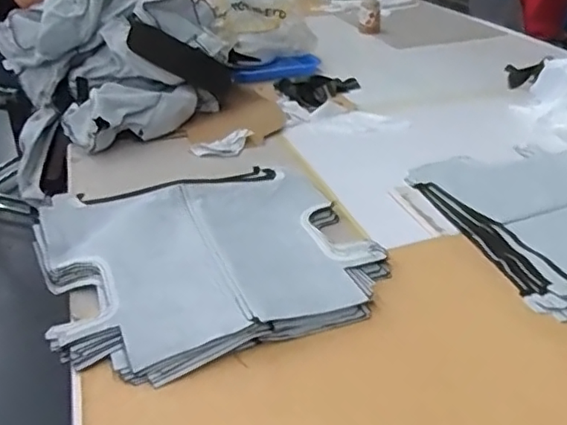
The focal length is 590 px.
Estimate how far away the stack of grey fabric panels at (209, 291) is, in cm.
70.7
